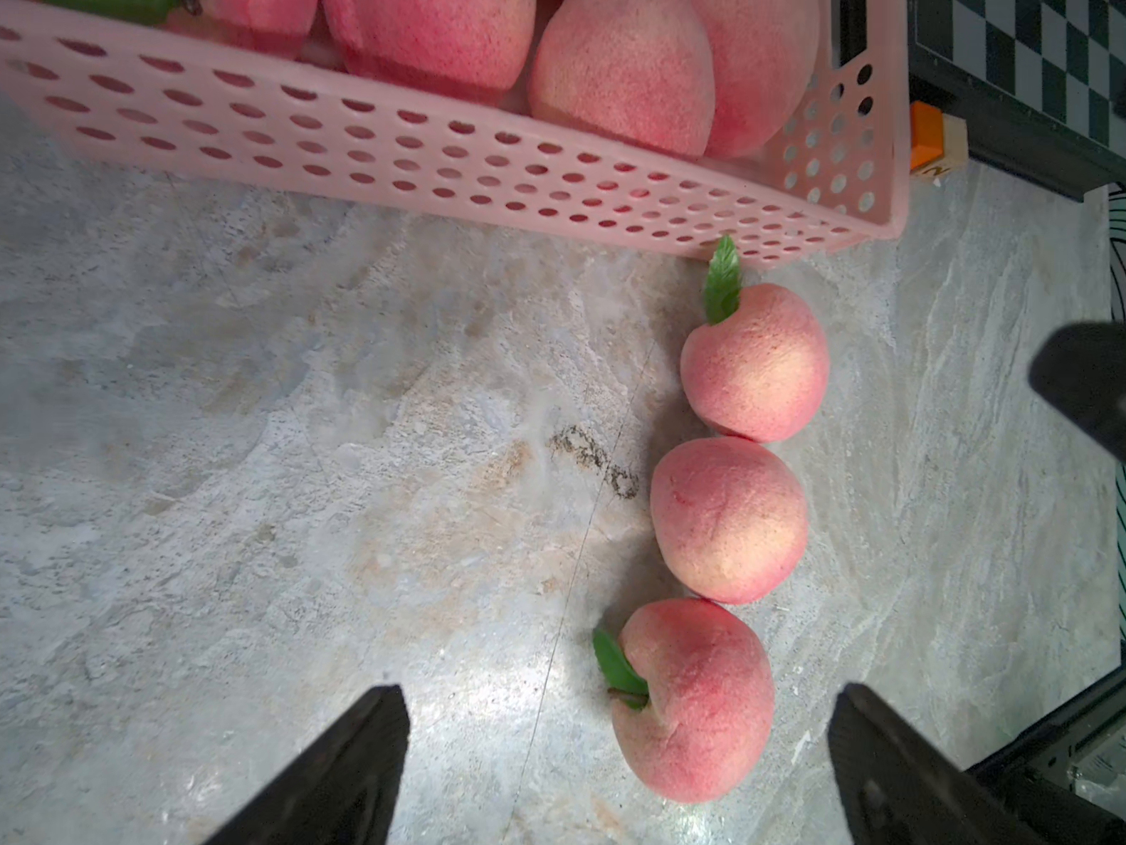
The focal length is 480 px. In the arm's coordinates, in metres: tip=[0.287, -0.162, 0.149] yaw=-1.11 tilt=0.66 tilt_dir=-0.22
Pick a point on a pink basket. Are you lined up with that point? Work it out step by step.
Pink basket: at (150, 99)
Spot straight below the gripper: (480, 559)
Offset right in the picture ≈ -0.099 m
Offset up in the picture ≈ 0.136 m
Picture right, in the arm's axes = (cos(yaw), sin(yaw)) = (cos(-1.11), sin(-1.11)) = (0.445, -0.896)
Picture up, in the arm's axes = (-sin(yaw), cos(yaw)) = (0.896, 0.445)
Move = offset right · picture right + offset up · picture up = -0.099 · (0.445, -0.896) + 0.136 · (0.896, 0.445) = (0.078, 0.149) m
New position = tip + move = (0.287, -0.162) + (0.078, 0.149) = (0.365, -0.013) m
Length of the move = √(0.078² + 0.149²) = 0.168 m
Lined up (within 0.02 m)? 0.168 ≥ 0.02, so no
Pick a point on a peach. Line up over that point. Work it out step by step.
Peach: at (691, 742)
Spot straight below the gripper: (480, 559)
Offset right in the picture ≈ 0.074 m
Offset up in the picture ≈ -0.066 m
Picture right, in the arm's axes = (cos(yaw), sin(yaw)) = (cos(-1.11), sin(-1.11)) = (0.445, -0.896)
Picture up, in the arm's axes = (-sin(yaw), cos(yaw)) = (0.896, 0.445)
Move = offset right · picture right + offset up · picture up = 0.074 · (0.445, -0.896) + (-0.066) · (0.896, 0.445) = (-0.026, -0.096) m
New position = tip + move = (0.287, -0.162) + (-0.026, -0.096) = (0.261, -0.258) m
Length of the move = √((-0.026)² + (-0.096)²) = 0.099 m
Lined up to begin with (within 0.02 m)? 0.099 ≥ 0.02, so no
